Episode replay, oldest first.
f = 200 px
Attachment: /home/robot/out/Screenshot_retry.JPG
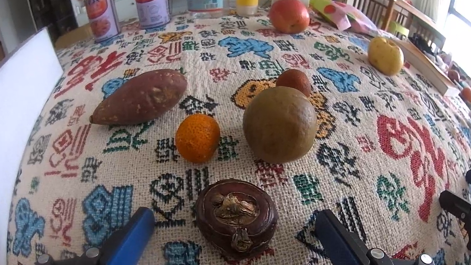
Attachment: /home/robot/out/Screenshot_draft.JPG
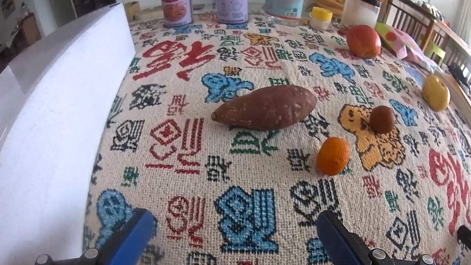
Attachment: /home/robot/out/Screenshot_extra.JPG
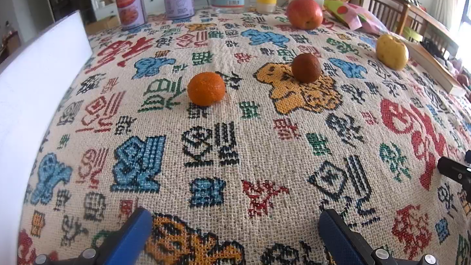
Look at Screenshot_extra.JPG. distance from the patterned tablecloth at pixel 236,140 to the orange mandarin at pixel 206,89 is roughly 4.9 centimetres
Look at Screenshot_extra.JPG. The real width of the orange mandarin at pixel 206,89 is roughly 3.3 centimetres.
